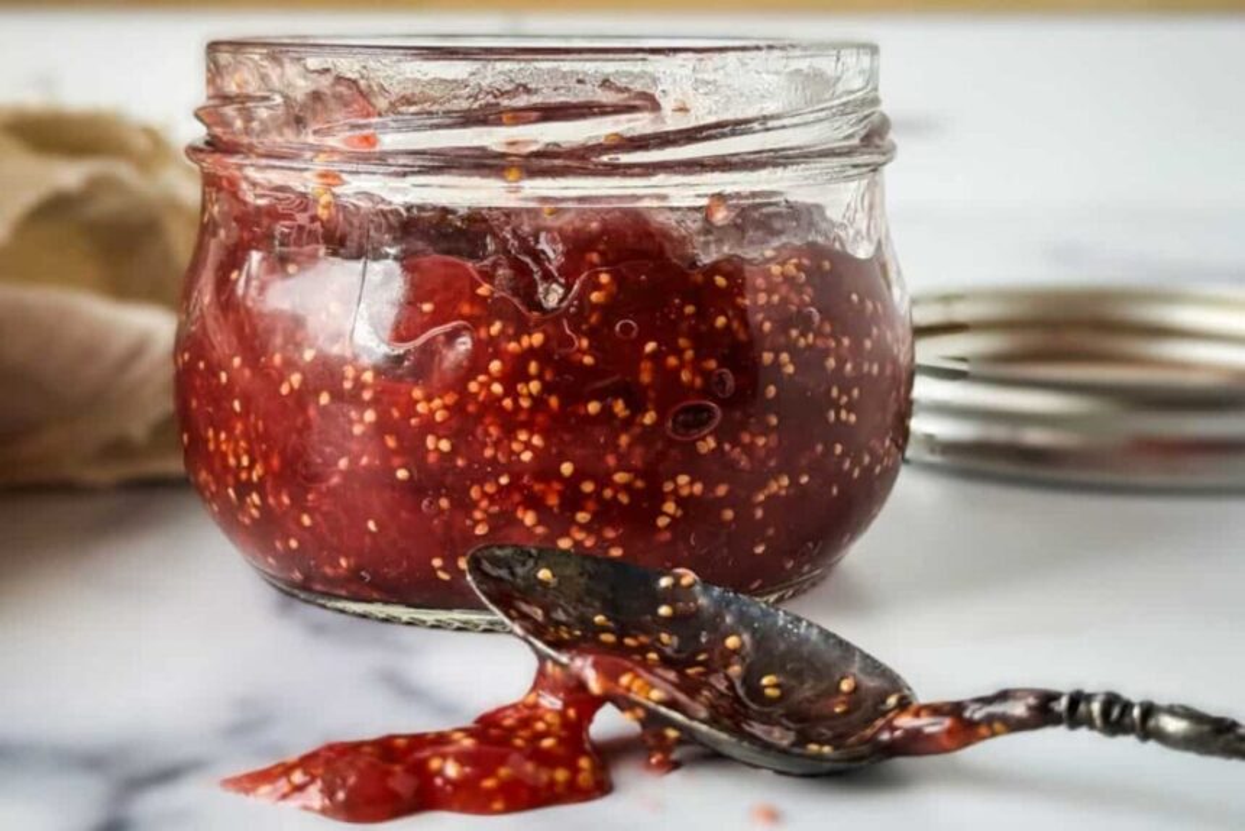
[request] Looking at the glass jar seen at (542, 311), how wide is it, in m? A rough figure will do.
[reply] 0.08 m or so.
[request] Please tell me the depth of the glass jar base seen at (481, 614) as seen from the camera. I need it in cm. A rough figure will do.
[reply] 28 cm from the camera.
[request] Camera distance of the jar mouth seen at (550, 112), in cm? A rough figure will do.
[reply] The camera is 27 cm from the jar mouth seen at (550, 112).
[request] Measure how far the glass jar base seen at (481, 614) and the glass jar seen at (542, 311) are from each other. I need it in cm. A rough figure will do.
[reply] Straight line: 4 cm.
